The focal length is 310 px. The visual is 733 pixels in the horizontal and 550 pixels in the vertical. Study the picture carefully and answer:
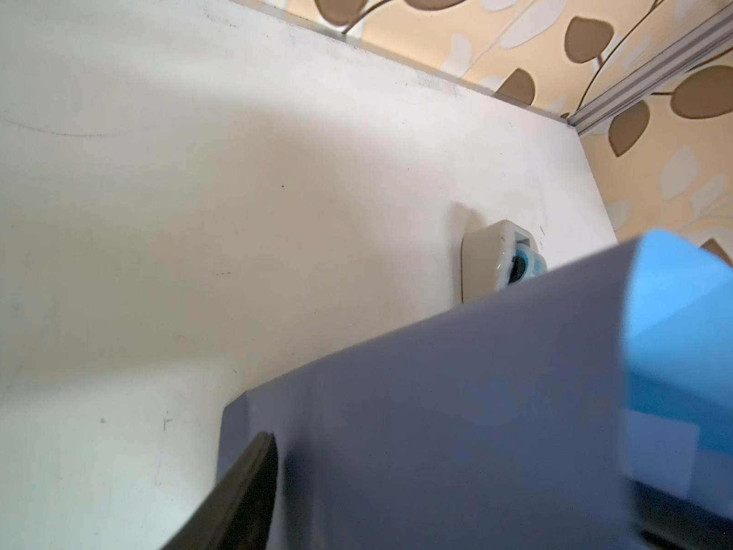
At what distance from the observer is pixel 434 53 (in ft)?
1.33

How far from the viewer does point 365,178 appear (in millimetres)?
288

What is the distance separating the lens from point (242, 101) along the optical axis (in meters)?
0.25

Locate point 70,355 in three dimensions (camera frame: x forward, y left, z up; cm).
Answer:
(15.5, 15.3, -3.9)

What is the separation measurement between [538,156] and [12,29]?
56.0cm

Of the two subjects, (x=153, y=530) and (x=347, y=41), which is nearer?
(x=153, y=530)

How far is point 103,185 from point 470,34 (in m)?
0.43

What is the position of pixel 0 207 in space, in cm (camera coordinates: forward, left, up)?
(15.7, 19.2, 3.3)

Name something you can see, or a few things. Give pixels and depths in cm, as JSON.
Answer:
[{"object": "grey tape dispenser", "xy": [486, 259], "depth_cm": 29.5}]

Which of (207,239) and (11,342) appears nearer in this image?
(11,342)

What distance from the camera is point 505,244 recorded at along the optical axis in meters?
0.28

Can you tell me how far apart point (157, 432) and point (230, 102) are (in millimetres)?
221

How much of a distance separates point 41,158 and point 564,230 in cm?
55.0

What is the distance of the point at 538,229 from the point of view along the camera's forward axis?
416mm

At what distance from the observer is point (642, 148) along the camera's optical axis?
55.5 cm

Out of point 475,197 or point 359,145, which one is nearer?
point 359,145

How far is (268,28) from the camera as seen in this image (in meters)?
0.28

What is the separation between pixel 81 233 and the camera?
0.17 m
